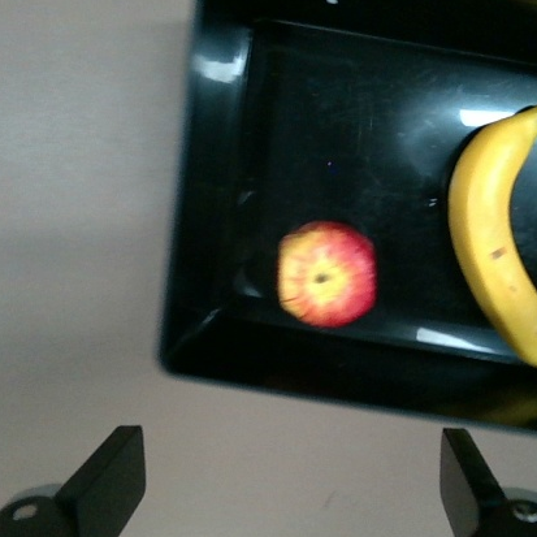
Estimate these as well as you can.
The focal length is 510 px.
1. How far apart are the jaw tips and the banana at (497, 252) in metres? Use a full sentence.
Right now, the banana at (497, 252) is 0.222 m from the gripper tips.
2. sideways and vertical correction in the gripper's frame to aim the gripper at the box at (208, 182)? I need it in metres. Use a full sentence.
In the tool frame, pointing the fingers straight at the box at (208, 182) calls for a shift of 0.064 m left and 0.100 m up.
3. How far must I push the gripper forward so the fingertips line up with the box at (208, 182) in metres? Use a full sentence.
For the fingertips to be even with the box at (208, 182), the arm must advance 0.166 m.
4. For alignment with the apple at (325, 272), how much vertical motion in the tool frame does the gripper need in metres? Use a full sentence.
Measured in the wrist cam image, the apple at (325, 272)'s vertical distance from the end effector's aim line is 0.044 m up.
